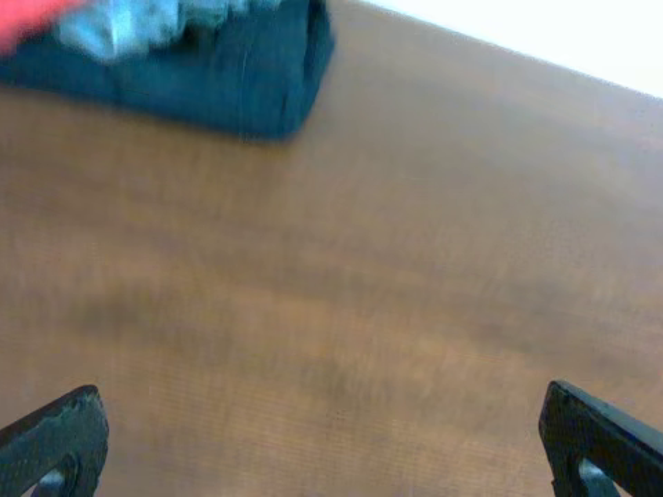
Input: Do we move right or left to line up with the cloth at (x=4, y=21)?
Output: left
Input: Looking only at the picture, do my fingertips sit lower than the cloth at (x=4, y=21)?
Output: yes
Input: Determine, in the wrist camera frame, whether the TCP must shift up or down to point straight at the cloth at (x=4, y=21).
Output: up
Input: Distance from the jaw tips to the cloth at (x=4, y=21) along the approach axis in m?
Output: about 0.171m
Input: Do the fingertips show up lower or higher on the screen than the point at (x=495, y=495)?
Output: higher
